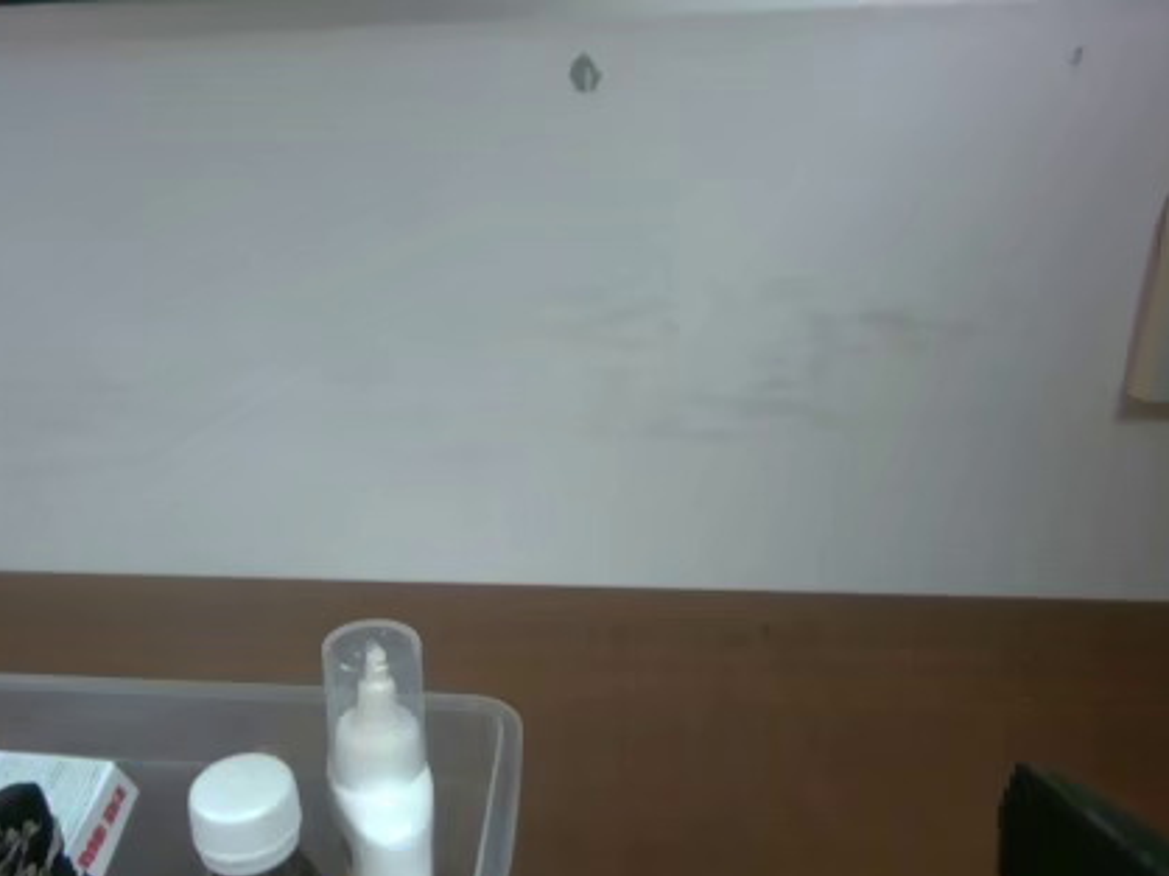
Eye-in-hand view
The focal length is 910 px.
How wide does the hand have to open to take the white cap at (241, 793) (millimeters)? Digits only. -> 30
Not the pixel distance, the real one: how far is the white spray bottle at (378, 771) from the white cap at (241, 793) (millimeters)? Digits only. -> 41
